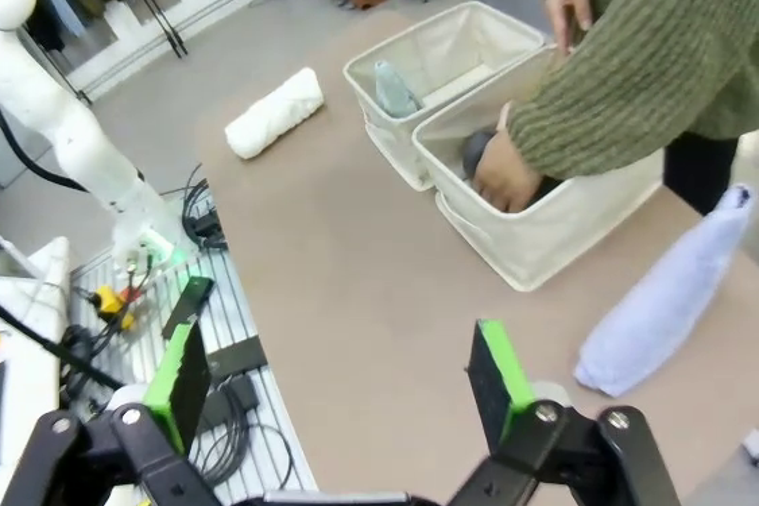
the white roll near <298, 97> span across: 8 centimetres.
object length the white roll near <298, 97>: 21 centimetres.
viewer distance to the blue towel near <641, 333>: 40 centimetres.
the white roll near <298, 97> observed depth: 95 centimetres.
